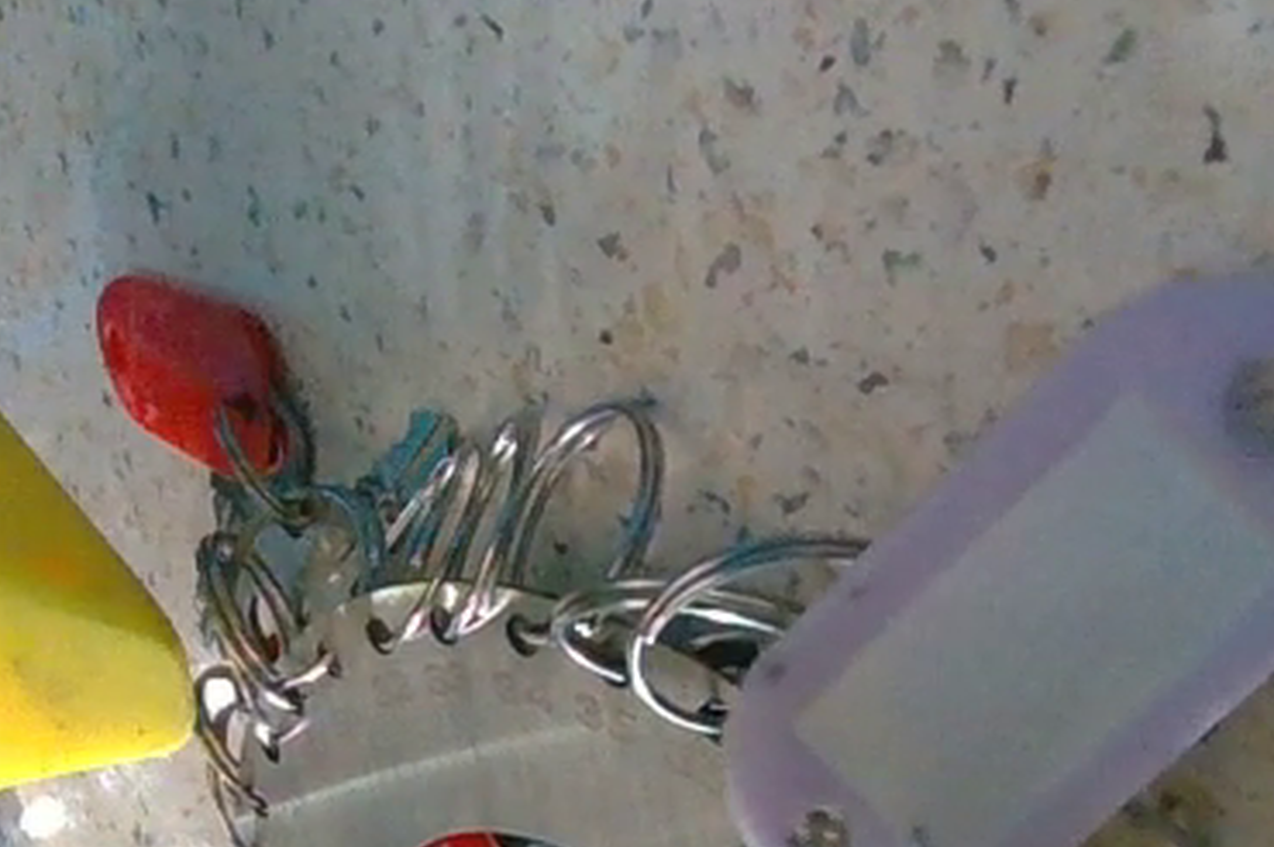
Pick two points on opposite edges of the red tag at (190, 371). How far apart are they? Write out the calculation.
Actual span ≈ 2.2 cm
Endpoints: (187, 291), (194, 456)
Span in the image = √((194 − 187)² + (456 − 291)²) = 165 px
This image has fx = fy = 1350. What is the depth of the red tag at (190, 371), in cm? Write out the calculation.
Depth = focal length × actual span / span in the image = 1350 × 2.2 / 165 = 18.0 cm
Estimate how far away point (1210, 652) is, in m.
0.08
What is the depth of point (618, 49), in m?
0.11
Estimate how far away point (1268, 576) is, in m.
0.08
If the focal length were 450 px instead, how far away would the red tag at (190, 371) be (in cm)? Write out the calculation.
Depth = focal length × actual span / span in the image = 450 × 2.2 / 165 = 6.0 cm
